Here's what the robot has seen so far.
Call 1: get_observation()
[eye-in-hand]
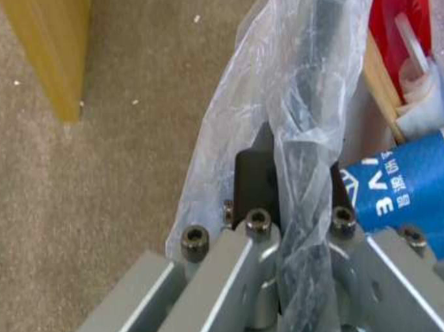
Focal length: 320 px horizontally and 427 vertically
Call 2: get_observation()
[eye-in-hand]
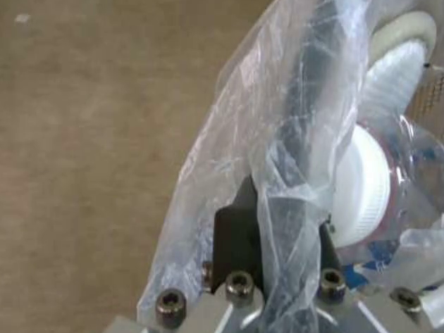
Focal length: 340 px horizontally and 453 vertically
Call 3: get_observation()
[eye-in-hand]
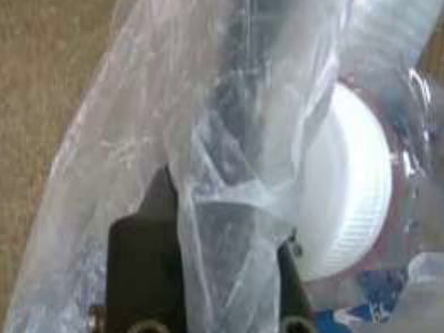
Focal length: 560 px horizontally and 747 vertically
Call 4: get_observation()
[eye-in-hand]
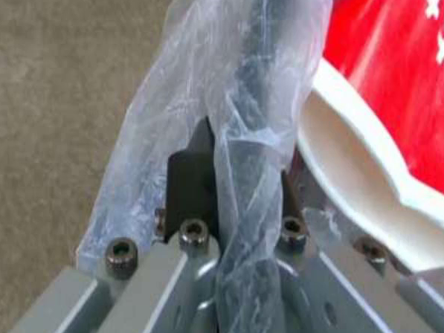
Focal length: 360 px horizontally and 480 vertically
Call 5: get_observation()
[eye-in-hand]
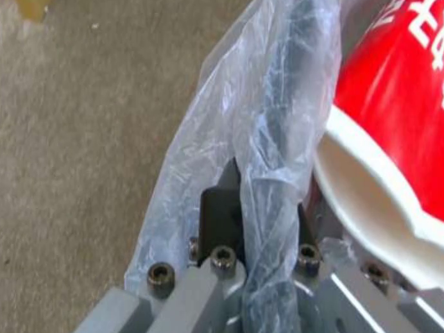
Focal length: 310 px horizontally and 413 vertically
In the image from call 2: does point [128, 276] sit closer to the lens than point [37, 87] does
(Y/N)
Y
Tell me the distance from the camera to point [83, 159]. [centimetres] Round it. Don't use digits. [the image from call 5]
thirty-nine centimetres
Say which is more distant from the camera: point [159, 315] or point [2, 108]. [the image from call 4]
point [2, 108]
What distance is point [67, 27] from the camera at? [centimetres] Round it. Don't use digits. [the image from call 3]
fifty-three centimetres
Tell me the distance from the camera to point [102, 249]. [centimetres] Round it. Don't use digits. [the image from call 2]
forty-one centimetres
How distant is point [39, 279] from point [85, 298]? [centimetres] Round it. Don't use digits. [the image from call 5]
five centimetres
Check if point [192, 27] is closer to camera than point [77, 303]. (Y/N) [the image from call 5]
N
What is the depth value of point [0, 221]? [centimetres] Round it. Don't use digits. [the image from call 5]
thirty-five centimetres
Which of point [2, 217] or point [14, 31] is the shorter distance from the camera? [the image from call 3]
point [2, 217]
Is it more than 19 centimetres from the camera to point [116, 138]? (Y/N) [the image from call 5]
Y
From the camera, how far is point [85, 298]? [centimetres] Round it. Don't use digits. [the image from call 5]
thirty-four centimetres
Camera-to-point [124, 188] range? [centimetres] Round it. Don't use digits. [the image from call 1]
forty-three centimetres
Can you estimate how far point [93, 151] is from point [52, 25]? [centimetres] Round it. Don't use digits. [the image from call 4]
fifteen centimetres
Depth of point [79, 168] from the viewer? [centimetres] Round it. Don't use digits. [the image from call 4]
forty-two centimetres
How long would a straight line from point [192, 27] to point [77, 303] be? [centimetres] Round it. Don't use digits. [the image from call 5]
thirty-four centimetres
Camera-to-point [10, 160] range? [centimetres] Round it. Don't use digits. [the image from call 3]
forty-six centimetres
